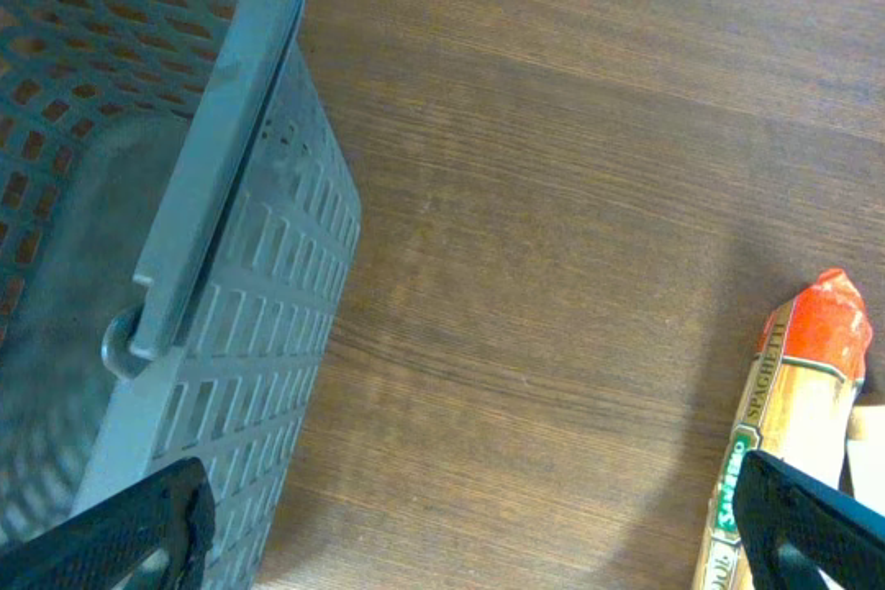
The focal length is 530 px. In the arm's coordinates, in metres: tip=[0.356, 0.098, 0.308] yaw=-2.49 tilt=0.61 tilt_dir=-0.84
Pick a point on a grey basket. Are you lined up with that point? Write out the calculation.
Grey basket: at (94, 285)
Spot straight below the gripper: (498, 404)
Error right in the picture ~ -0.313 m
Error up in the picture ~ 0.086 m
Picture right, in the arm's axes = (cos(yaw), sin(yaw)) = (cos(-2.49), sin(-2.49)) = (-0.795, -0.606)
Picture up, in the arm's axes = (-sin(yaw), cos(yaw)) = (0.606, -0.795)
Move = error right * picture right + error up * picture up = -0.313 * (-0.795, -0.606) + 0.086 * (0.606, -0.795) = (0.301, 0.121) m
New position = tip + move = (0.356, 0.098) + (0.301, 0.121) = (0.657, 0.219) m
Length of the move = sqrt(0.301**2 + 0.121**2) = 0.324 m
Lined up (within 0.02 m)? 0.324 >= 0.02, so no
